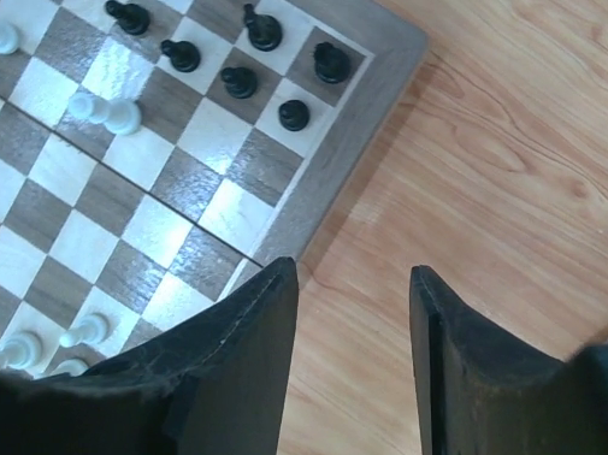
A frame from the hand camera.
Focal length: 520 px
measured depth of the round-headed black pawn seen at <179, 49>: 0.251 m
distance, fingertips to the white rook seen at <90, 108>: 0.197 m
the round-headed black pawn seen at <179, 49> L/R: left
